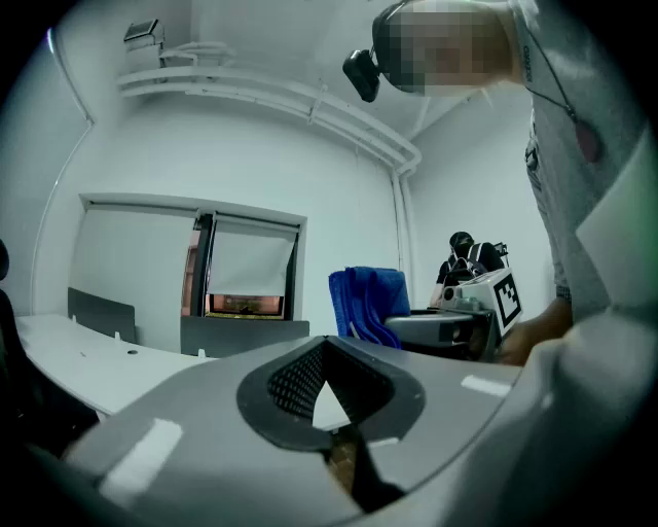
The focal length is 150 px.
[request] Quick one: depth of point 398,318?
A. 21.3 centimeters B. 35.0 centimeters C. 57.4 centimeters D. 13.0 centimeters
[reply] D. 13.0 centimeters
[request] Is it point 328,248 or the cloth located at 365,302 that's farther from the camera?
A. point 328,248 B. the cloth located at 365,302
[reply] A. point 328,248
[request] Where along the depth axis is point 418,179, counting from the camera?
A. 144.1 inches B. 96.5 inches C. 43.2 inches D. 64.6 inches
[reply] D. 64.6 inches
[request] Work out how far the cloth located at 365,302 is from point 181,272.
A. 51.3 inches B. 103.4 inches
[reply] A. 51.3 inches
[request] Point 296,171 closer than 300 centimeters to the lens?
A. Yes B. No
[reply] A. Yes
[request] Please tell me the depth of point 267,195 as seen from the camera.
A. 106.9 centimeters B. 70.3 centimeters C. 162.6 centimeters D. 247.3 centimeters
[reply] A. 106.9 centimeters
